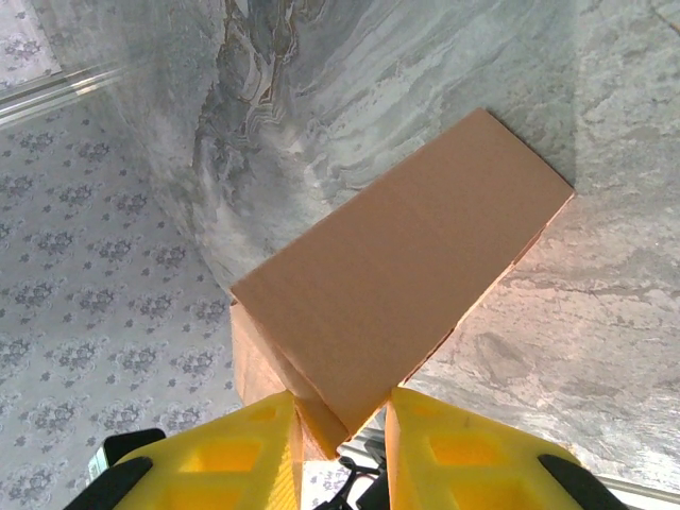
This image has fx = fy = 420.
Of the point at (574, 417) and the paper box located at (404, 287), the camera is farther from the point at (574, 417).
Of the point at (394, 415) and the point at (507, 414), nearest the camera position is the point at (394, 415).
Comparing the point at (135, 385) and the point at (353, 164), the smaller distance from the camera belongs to the point at (353, 164).
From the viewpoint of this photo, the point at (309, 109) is 21.0 centimeters away.
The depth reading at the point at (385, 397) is 8.7 centimeters.
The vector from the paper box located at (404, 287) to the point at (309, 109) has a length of 14.3 centimeters.
